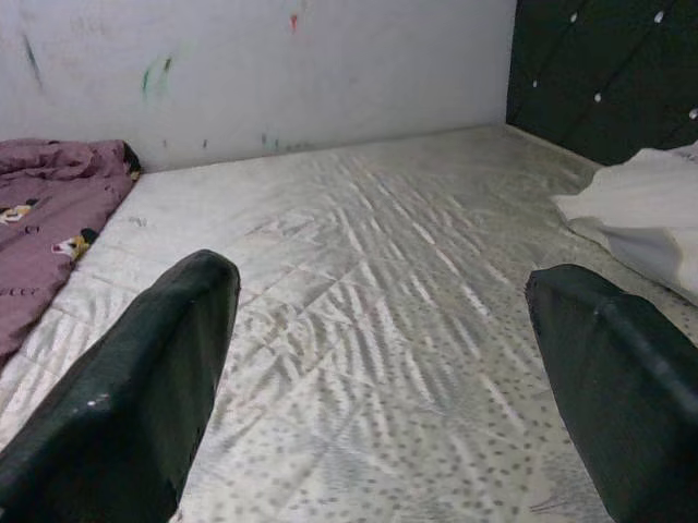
The surface at <422, 263> is at a depth of 32.2 inches.
By my estimate, the surface at <522, 429> is 19.7 inches from the camera.
The distance from the camera to the surface at <638, 341> is 2.7 inches.
